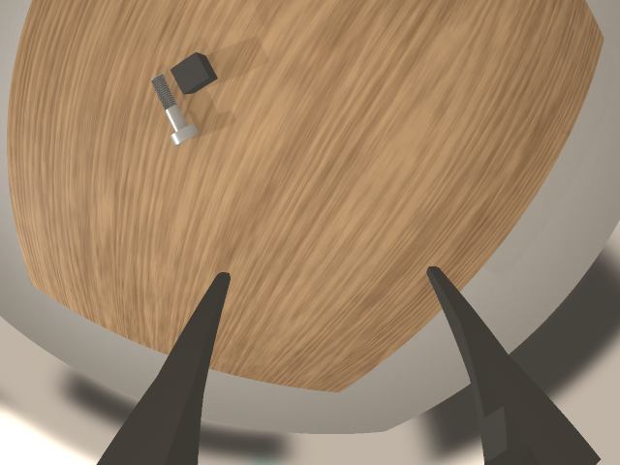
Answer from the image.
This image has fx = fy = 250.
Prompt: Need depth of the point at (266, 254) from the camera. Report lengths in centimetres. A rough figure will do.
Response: 35 cm

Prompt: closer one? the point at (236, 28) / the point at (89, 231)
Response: the point at (236, 28)

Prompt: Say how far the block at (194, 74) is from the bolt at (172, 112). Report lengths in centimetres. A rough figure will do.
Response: 5 cm

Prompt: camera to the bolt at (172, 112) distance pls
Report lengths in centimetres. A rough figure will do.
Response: 22 cm

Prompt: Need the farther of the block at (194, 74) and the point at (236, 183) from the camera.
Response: the point at (236, 183)

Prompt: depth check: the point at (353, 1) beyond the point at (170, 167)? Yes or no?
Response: no

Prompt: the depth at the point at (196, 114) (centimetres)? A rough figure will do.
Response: 24 cm

